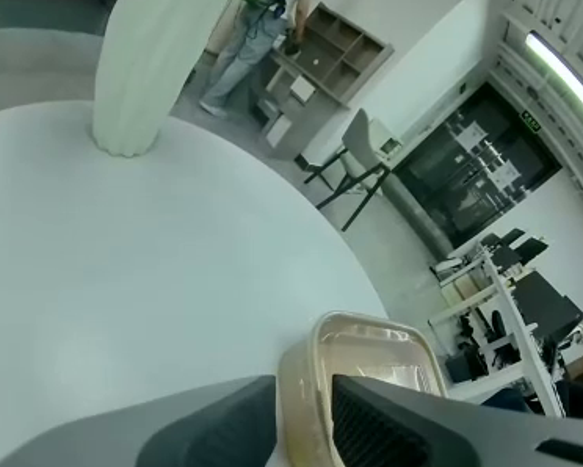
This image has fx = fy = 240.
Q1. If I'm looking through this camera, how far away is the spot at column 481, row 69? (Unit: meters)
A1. around 2.72 m

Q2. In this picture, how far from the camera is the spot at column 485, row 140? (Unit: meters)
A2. around 3.51 m

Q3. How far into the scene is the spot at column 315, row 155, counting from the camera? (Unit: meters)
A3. around 2.35 m

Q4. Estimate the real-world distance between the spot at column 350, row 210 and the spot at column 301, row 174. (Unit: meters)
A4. around 0.64 m

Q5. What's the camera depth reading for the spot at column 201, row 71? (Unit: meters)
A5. around 2.05 m

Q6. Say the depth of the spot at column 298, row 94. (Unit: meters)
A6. around 1.81 m

